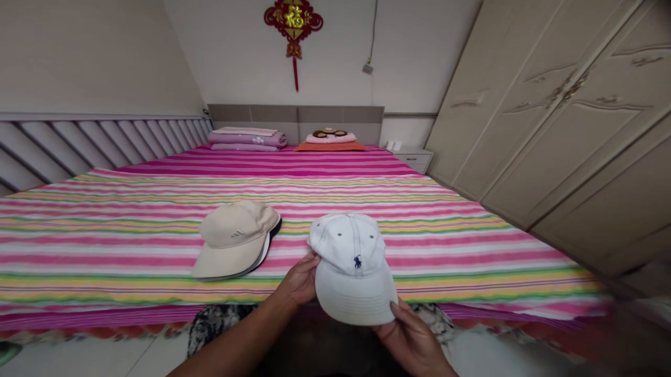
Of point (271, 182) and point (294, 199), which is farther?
point (271, 182)

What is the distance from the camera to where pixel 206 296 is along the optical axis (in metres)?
0.38

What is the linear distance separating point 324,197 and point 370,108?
1.79 meters

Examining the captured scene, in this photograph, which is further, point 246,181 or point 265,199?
point 246,181

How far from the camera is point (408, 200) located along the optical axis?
71.5cm

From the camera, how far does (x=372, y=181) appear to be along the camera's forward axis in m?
0.93

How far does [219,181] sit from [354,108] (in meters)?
1.81

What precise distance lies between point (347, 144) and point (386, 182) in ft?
3.00

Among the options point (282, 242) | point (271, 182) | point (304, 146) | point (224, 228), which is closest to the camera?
point (224, 228)

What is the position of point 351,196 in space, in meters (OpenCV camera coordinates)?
(0.106, 0.037, 0.752)

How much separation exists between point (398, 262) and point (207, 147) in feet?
7.21

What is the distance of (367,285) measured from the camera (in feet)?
0.91

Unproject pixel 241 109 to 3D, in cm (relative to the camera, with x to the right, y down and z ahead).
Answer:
(-98.2, -121.5, 186.5)

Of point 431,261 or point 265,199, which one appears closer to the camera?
point 431,261

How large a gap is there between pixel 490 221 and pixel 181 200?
1.24m

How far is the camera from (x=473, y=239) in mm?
505

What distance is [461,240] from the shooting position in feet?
1.64

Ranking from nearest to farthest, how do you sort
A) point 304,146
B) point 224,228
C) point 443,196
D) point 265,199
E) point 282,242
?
1. point 224,228
2. point 282,242
3. point 265,199
4. point 443,196
5. point 304,146

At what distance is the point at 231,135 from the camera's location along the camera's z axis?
1.66 metres

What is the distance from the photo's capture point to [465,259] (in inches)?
17.59

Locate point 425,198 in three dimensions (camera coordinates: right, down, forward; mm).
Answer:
(438, 46, 738)

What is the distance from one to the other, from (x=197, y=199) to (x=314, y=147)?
1169 millimetres

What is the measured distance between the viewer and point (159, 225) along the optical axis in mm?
561
